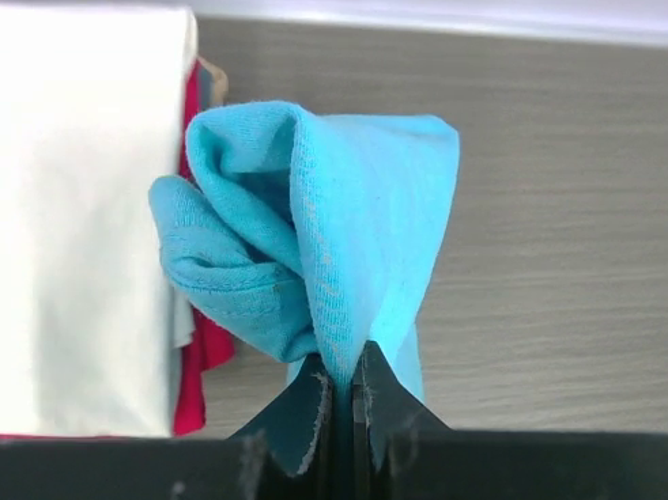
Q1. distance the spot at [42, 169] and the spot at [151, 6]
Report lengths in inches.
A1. Straight-line distance, the spot at [42, 169] to the spot at [151, 6]: 8.2 in.

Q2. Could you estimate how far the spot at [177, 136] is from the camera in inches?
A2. The camera sees the spot at [177, 136] at a depth of 10.9 in.

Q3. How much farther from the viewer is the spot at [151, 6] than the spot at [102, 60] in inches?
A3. The distance from the camera to the spot at [151, 6] exceeds that to the spot at [102, 60] by 5.9 in.

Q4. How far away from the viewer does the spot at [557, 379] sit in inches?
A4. Relative to the camera, the spot at [557, 379] sits at a depth of 17.2 in.

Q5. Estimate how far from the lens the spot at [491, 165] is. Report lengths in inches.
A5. The spot at [491, 165] appears at a camera distance of 17.6 in.

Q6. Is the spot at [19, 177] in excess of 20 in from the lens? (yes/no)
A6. No

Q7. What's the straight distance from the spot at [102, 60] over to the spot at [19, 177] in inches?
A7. The Euclidean distance from the spot at [102, 60] to the spot at [19, 177] measures 2.8 in.

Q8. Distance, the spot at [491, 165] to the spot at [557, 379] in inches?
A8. From the spot at [491, 165] to the spot at [557, 379] it is 7.5 in.

